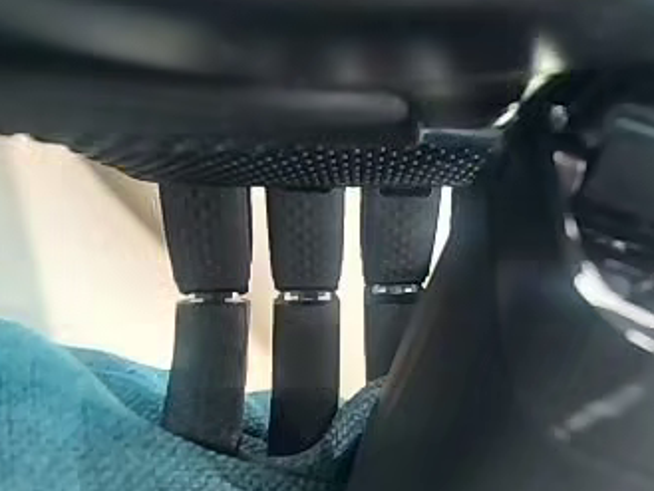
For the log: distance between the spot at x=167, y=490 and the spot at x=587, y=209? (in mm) 71 millimetres.
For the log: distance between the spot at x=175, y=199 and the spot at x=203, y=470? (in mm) 48 millimetres.
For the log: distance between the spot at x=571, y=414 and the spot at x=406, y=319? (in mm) 69 millimetres.
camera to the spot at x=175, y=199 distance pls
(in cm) 11.4 centimetres.
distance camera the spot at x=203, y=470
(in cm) 9.4 centimetres.
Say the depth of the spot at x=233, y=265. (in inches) 5.1 inches.
